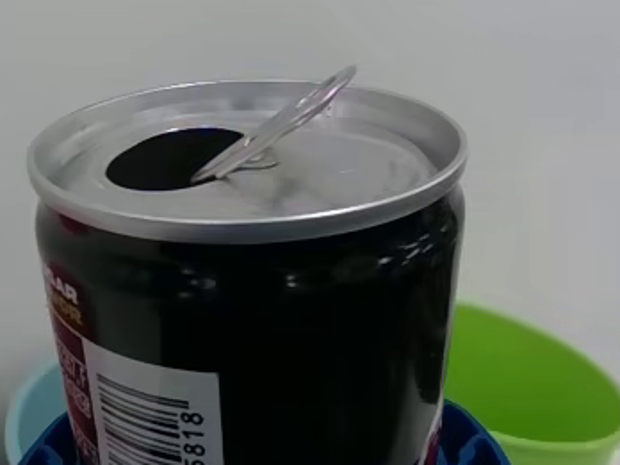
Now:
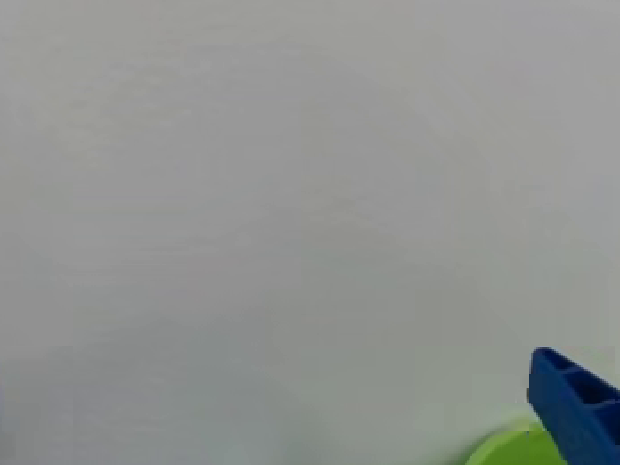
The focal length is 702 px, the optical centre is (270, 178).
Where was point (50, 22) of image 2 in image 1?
out of view
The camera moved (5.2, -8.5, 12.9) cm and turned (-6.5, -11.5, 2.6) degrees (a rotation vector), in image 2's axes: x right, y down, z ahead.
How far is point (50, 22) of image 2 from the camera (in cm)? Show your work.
Same point in image 1: out of view, so can't triangulate
Depth ~ 16.4 cm
